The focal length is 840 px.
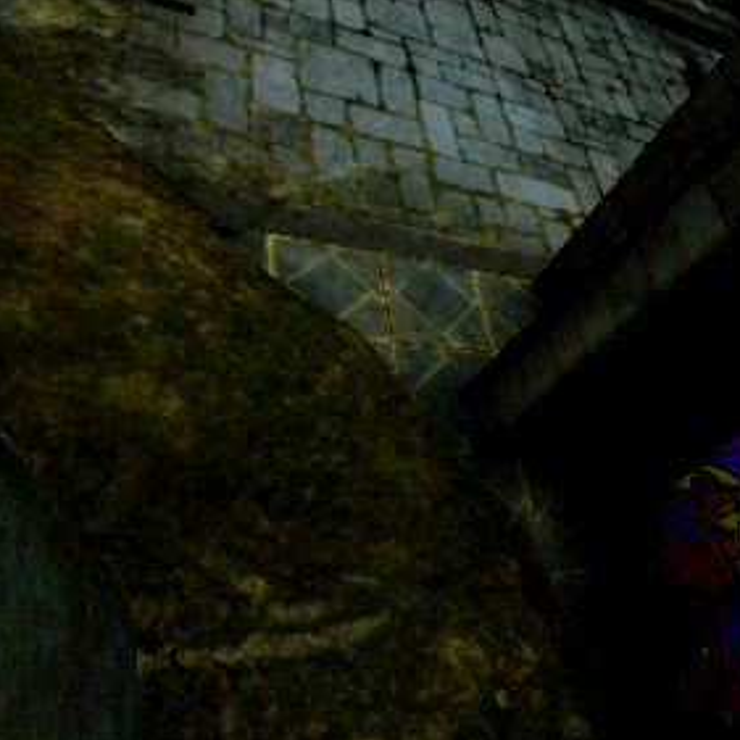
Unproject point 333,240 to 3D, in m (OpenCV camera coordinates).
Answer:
(-0.33, -1.29, 8.37)

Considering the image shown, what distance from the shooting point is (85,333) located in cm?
569

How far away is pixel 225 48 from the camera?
9.43m

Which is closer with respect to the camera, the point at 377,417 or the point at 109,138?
the point at 377,417

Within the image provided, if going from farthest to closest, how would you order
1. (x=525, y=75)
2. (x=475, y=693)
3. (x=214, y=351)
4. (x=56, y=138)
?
(x=525, y=75) → (x=56, y=138) → (x=214, y=351) → (x=475, y=693)

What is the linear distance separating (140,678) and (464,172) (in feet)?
22.2

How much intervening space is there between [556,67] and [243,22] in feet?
16.9

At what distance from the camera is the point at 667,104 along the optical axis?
44.0ft

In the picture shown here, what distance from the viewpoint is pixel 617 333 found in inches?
233

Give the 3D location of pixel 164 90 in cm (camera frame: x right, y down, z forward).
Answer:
(-203, -285, 870)

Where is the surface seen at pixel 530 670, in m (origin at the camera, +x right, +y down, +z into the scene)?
(1.12, 1.99, 5.92)

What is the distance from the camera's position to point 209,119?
8696mm

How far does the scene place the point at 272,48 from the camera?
32.1ft

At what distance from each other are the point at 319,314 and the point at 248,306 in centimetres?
77

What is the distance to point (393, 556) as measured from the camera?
600cm

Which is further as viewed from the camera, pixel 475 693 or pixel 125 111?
pixel 125 111

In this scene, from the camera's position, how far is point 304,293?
24.8ft

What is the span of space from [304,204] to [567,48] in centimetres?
688

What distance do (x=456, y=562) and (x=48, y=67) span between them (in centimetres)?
590

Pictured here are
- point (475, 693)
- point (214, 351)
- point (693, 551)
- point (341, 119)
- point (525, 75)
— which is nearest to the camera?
point (475, 693)

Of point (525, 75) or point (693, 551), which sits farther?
point (525, 75)

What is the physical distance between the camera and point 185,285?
21.6 ft

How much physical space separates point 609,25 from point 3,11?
10182 mm
